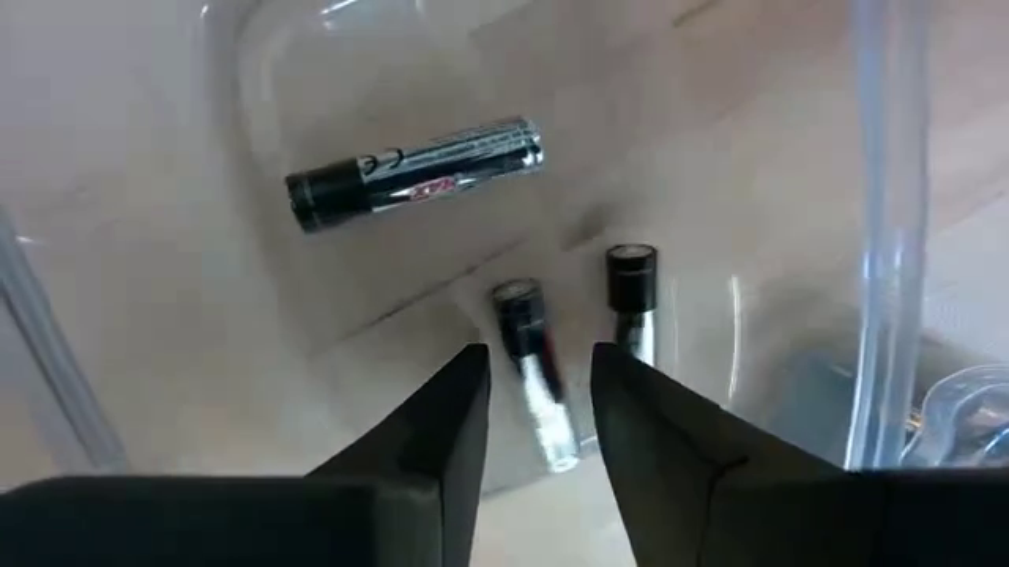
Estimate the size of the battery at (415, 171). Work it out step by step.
Real size: about 5.0 cm
Endpoints: (290, 205), (539, 139)
Apparent size = sqrt((539 - 290)^2 + (205 - 139)^2) = 258 px
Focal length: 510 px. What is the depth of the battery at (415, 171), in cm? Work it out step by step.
Distance = focal length * real size / apparent size = 510 * 5.0 / 258 = 9.9 cm
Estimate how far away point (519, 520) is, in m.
0.14
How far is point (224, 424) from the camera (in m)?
0.11
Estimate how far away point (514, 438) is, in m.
0.13
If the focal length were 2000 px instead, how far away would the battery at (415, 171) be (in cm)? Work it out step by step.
Distance = focal length * real size / apparent size = 2000 * 5.0 / 258 = 38.8 cm
